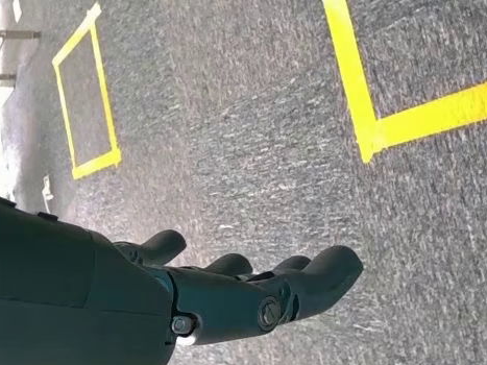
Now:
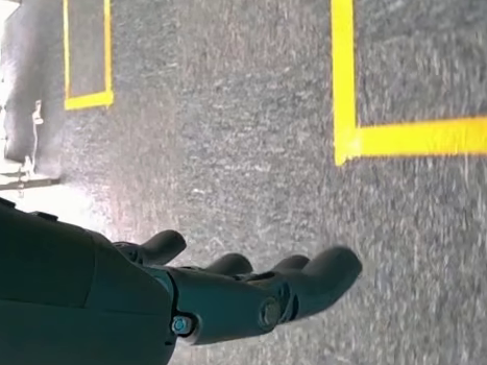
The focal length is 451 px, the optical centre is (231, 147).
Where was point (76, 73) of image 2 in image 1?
[80, 140]
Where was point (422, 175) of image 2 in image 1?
[458, 149]
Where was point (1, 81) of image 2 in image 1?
[6, 167]
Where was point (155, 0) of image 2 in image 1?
[147, 49]
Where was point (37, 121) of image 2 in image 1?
[47, 197]
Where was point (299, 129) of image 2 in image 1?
[318, 136]
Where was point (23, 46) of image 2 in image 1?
[23, 127]
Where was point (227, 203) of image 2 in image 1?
[258, 231]
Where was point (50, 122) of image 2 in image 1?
[61, 195]
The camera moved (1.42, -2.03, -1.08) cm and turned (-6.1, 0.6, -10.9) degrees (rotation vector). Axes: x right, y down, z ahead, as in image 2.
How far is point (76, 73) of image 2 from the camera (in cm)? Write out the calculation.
In image 1: (80, 140)
Lens distortion: small
Without the rotation = (80, 140) rotated by (6.1, -0.6, 10.9) degrees = (82, 62)
Parallax in y = 62 - 73 = -11 px
Pixels from centre = 62 - 147 = -85 px
Depth = (focal length * move down - pixels from centre * move ahead) / parallax = (451 * (-2.03) - (-85) * (-1.08)) / (-11) = (-915.53 - 91.8) / (-11) = -1007.33 / (-11) = 91.6 cm
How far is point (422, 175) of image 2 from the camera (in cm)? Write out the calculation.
In image 1: (458, 149)
Lens distortion: small
Without the rotation = (458, 149) rotated by (6.1, -0.6, 10.9) degrees = (452, 144)
Parallax in y = 144 - 175 = -31 px
Pixels from centre = 144 - 147 = -3 px
Depth = (focal length * move down - pixels from centre * move ahead) / parallax = (451 * (-2.03) - (-3) * (-1.08)) / (-31) = (-915.53 - 3.24) / (-31) = -918.77 / (-31) = 29.6 cm
